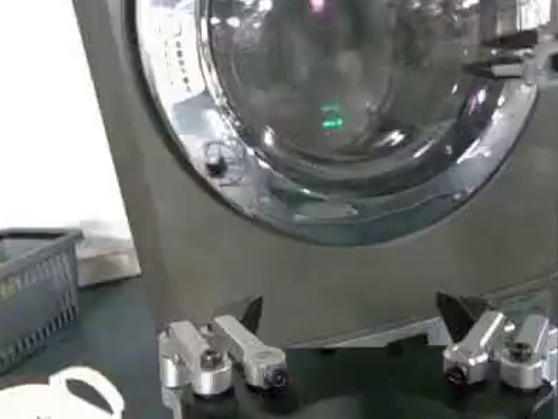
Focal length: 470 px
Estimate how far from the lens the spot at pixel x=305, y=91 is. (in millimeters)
636 millimeters
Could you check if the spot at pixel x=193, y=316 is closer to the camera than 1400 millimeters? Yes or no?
yes
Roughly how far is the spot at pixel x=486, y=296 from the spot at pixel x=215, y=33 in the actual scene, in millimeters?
576 millimeters
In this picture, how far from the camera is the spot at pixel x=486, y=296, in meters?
0.743 meters
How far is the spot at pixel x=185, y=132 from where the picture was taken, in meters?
0.594 meters
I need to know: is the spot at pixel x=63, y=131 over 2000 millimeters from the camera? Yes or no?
no
